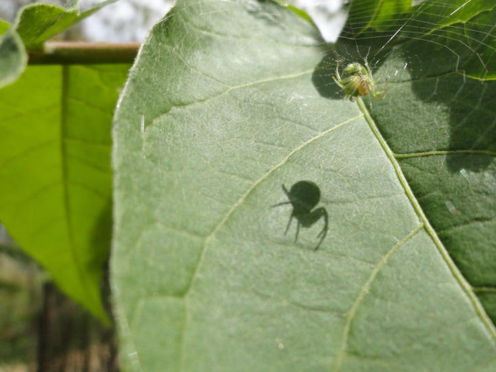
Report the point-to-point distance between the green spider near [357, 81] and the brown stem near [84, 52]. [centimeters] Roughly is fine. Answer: 5
